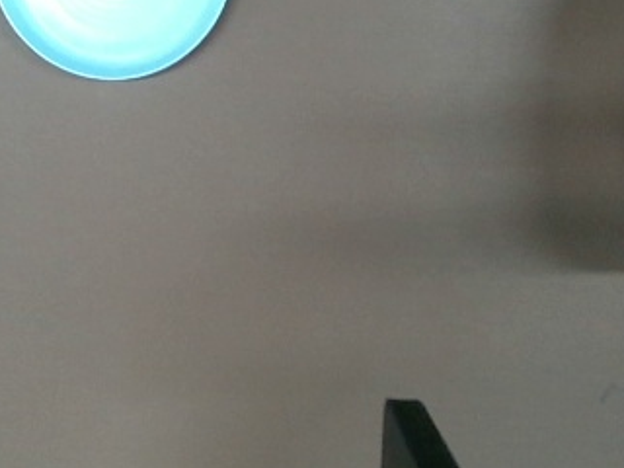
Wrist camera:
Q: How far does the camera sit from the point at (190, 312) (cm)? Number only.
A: 63.3
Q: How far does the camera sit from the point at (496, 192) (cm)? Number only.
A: 64.2
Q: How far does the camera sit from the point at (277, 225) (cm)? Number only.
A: 62.5
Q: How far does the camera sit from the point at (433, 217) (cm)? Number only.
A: 64.0
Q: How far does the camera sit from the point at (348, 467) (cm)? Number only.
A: 68.5
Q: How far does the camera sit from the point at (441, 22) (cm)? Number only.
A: 60.2
